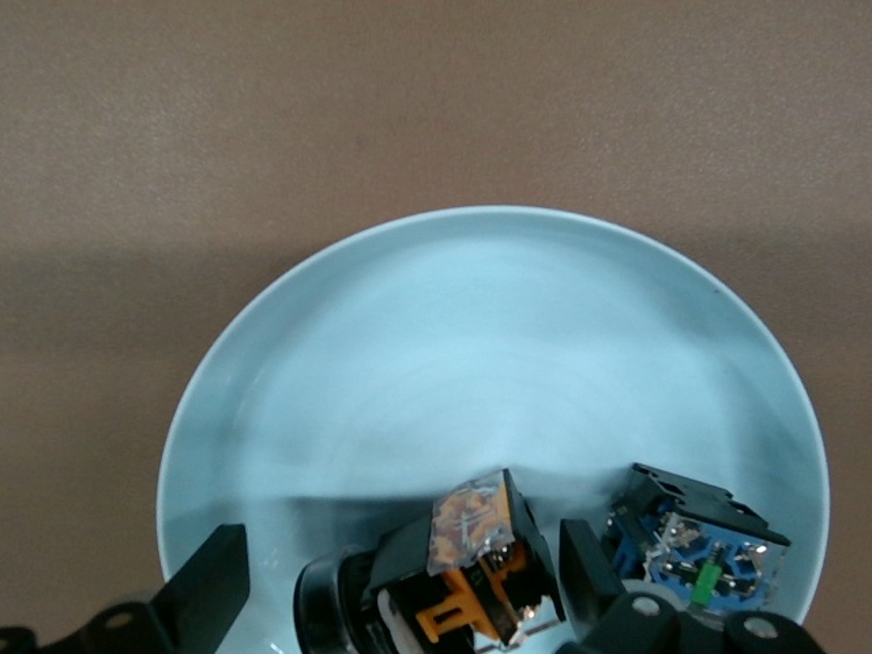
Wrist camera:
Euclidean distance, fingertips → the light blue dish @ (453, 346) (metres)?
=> 0.061 m.
